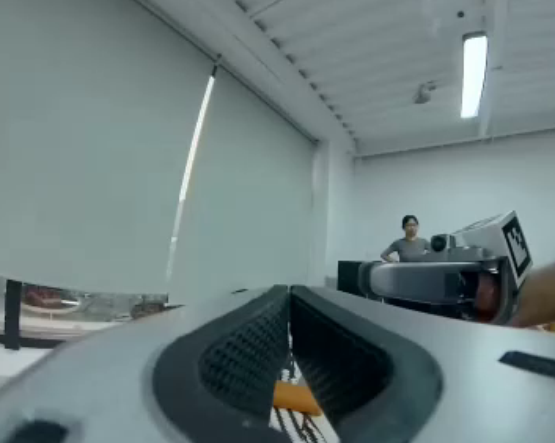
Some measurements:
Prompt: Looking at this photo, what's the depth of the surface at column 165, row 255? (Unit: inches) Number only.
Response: 56.1

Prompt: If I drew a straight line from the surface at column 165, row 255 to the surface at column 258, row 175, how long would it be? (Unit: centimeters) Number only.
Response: 110.4

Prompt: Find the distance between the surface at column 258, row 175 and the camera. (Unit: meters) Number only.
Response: 2.153

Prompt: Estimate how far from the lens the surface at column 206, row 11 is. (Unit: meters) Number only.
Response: 1.241

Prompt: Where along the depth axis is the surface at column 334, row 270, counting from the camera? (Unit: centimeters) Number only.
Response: 301.5

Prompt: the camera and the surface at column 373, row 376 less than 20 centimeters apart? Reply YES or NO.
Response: YES.

